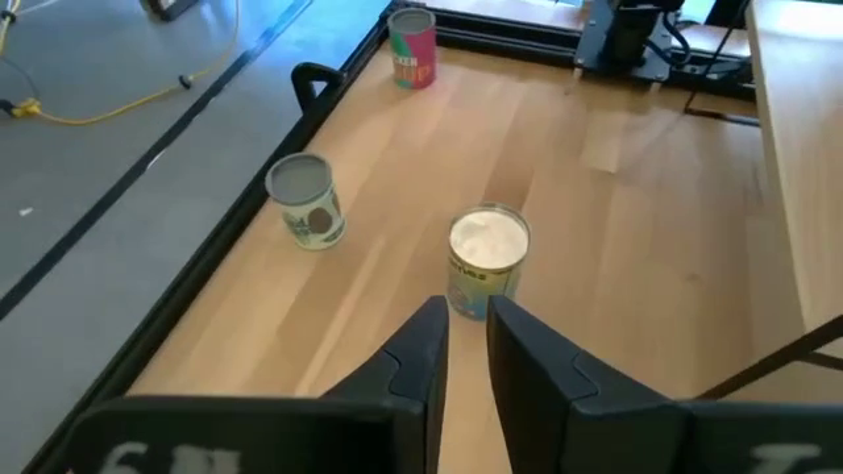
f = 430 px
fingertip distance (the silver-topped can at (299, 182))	348 millimeters
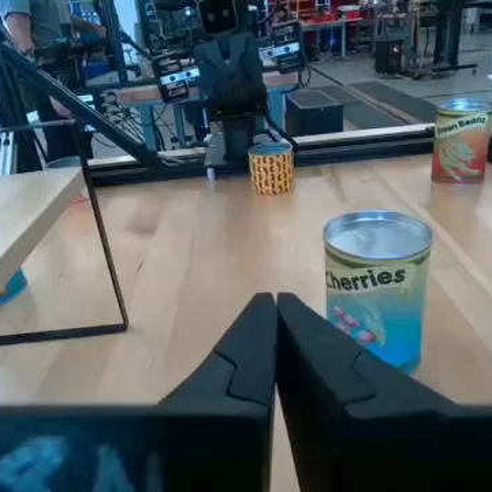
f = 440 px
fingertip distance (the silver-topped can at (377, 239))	194 millimeters
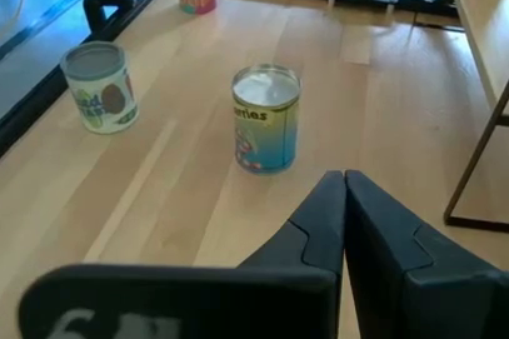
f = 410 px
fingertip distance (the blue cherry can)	295 millimeters
